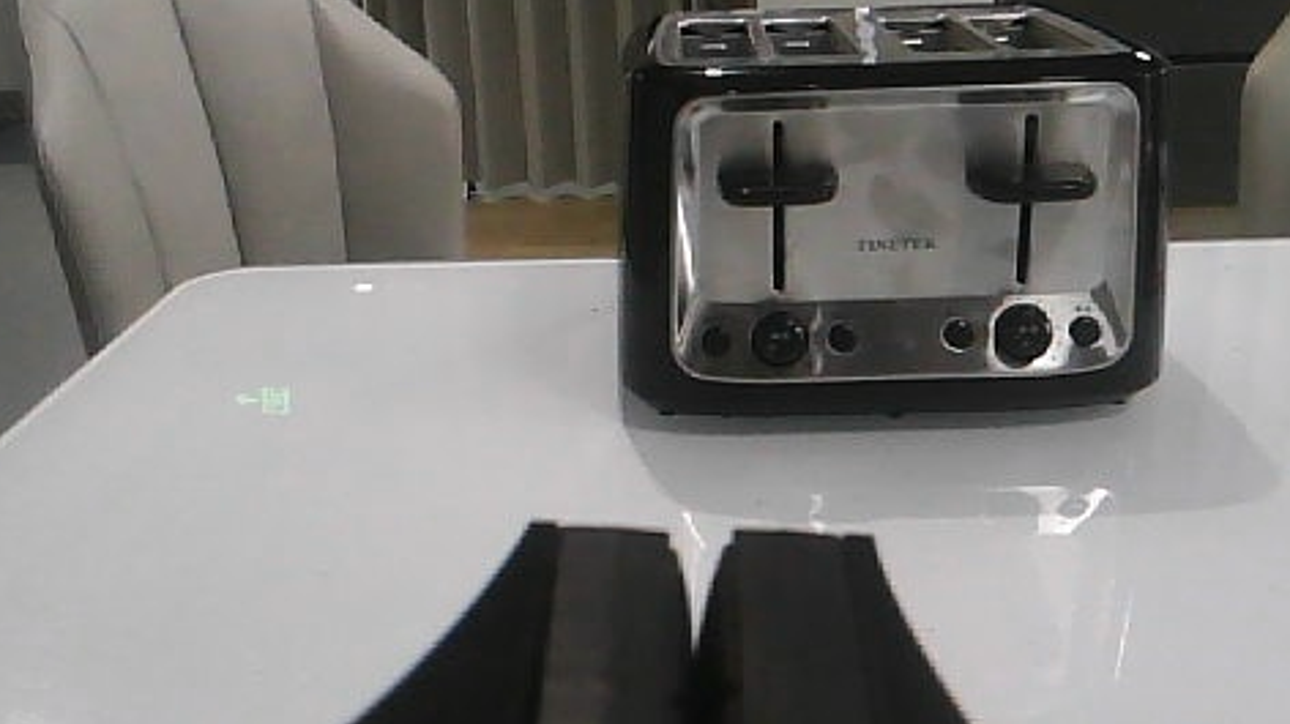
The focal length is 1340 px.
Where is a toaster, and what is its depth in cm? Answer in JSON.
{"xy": [892, 203], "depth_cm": 61.8}
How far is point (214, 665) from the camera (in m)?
0.470
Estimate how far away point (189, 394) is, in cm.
71.5
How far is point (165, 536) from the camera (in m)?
0.561
